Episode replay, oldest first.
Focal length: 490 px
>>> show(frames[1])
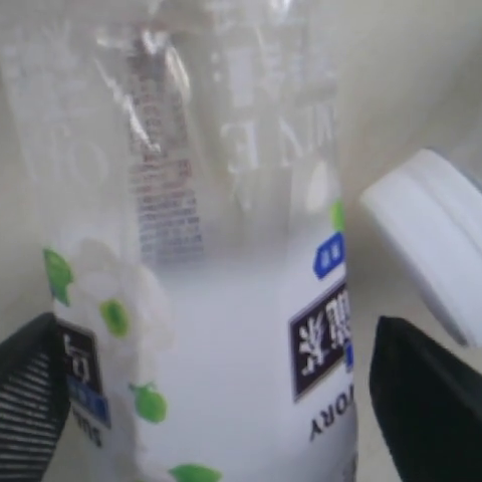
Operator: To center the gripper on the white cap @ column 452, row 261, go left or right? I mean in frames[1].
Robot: Right
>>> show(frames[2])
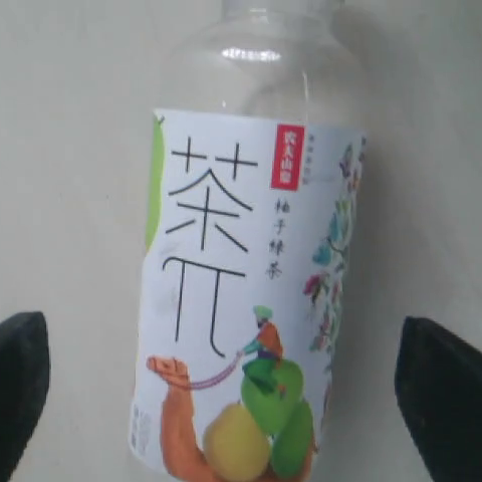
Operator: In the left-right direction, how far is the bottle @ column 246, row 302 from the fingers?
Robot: Right by 0.004 metres
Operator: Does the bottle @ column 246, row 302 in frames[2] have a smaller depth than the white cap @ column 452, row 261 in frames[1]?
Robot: No
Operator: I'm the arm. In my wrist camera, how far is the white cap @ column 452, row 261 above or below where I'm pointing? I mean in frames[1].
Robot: Up by 0.034 metres
